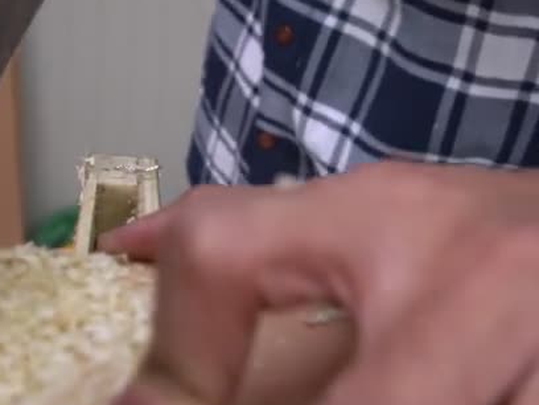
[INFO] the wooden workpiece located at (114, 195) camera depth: 74 centimetres
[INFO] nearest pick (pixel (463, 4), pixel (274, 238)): pixel (274, 238)
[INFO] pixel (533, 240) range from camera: 48 centimetres
